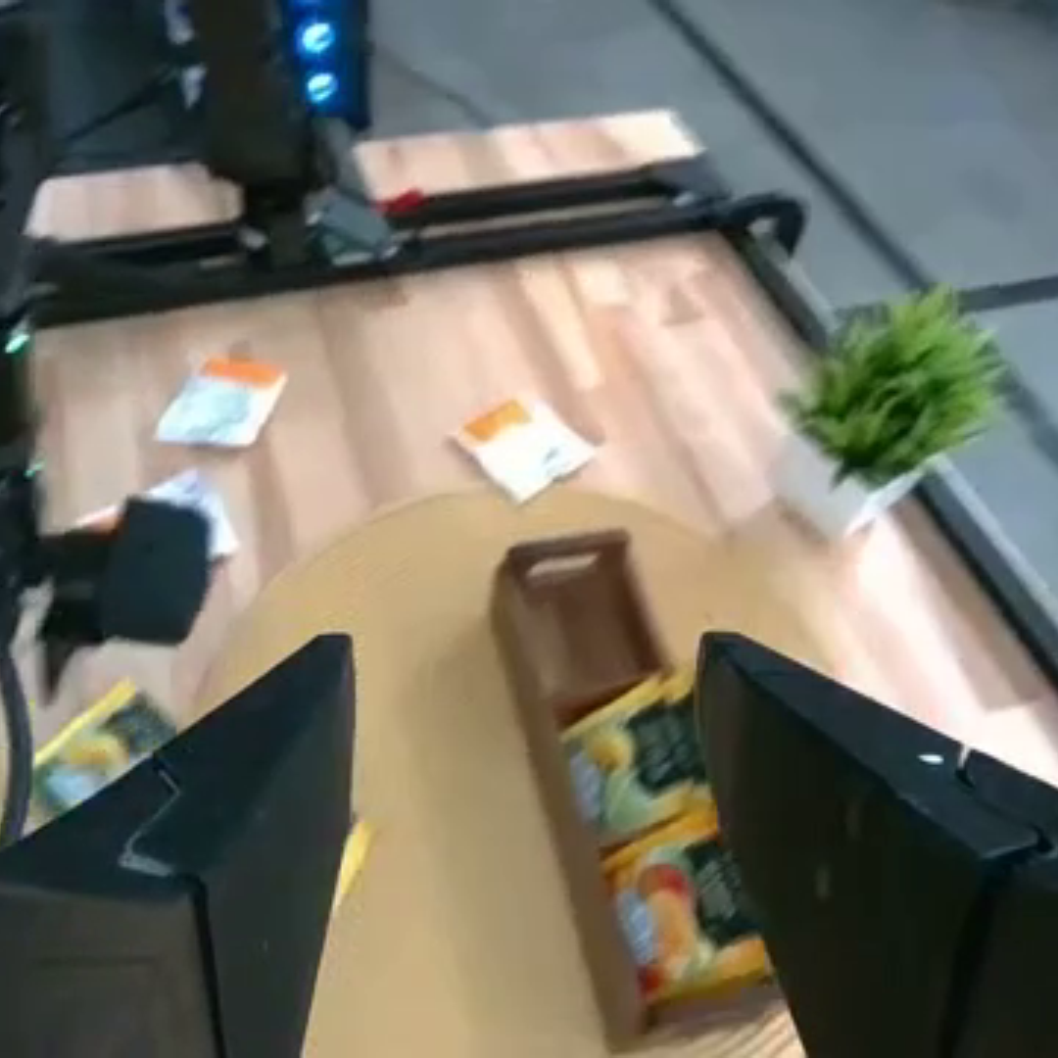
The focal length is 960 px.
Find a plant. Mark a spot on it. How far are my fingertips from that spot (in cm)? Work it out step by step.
Where the fingertips would meet: at (546, 682), depth ~ 10.9 cm
Plant: at (900, 401), depth ~ 52.1 cm
Forward = object depth - fingertip depth = 52.1 - 10.9 = 41.2 cm
Right of the fingertips ~ 23.3 cm
Down from the fingertips ~ -8.3 cm
Total distance = sqrt(forward**2 + right**2 + down**2) = sqrt(41.2**2 + 23.3**2 + (-8.3)**2) = 48.1 cm
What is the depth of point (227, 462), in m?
0.626
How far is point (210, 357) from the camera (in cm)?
68.4
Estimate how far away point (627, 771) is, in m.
0.465
